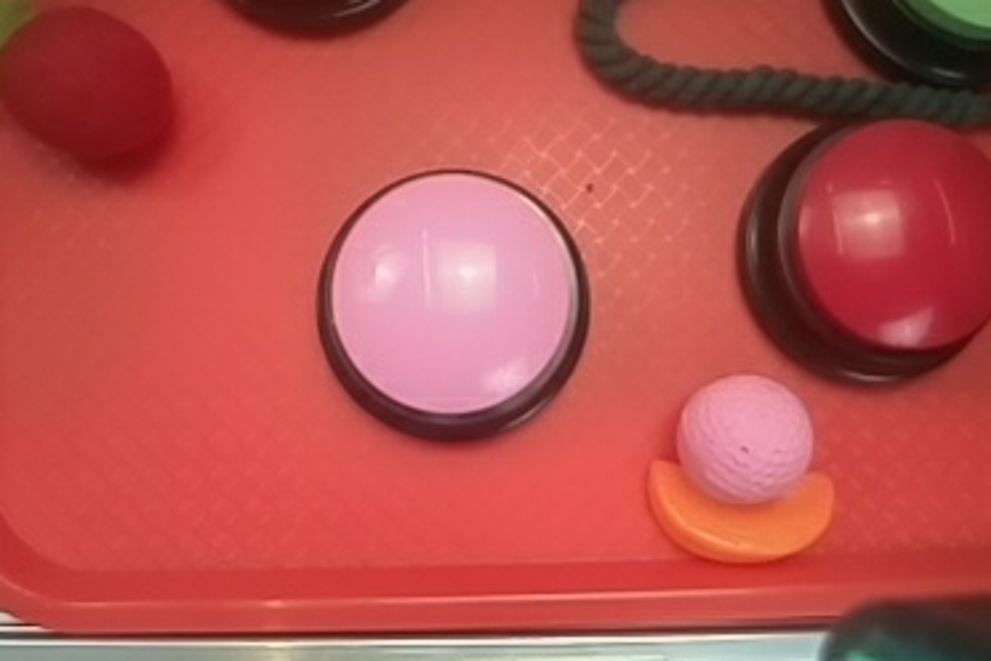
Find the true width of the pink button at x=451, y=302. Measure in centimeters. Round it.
About 8 cm
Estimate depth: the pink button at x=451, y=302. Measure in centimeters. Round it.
About 25 cm
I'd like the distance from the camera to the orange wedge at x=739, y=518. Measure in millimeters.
About 272 mm
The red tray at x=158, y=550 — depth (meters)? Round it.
About 0.28 m
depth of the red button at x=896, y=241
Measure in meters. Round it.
About 0.25 m
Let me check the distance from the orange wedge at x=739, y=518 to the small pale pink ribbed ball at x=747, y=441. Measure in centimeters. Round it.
About 3 cm
